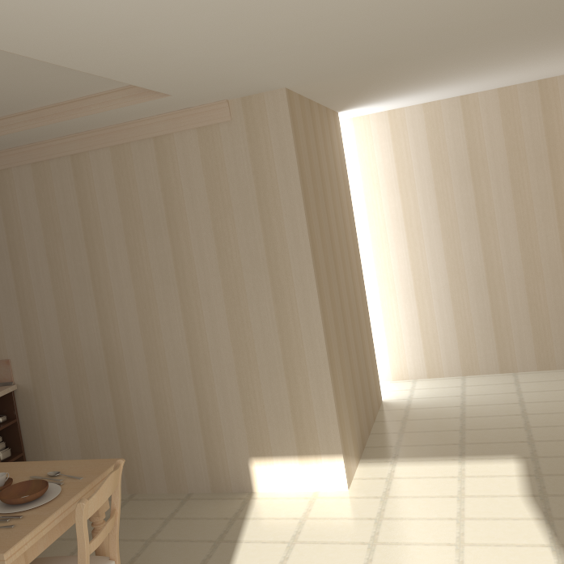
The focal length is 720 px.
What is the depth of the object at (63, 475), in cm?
317.5
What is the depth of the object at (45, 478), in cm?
318.8
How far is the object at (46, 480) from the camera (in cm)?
313.6
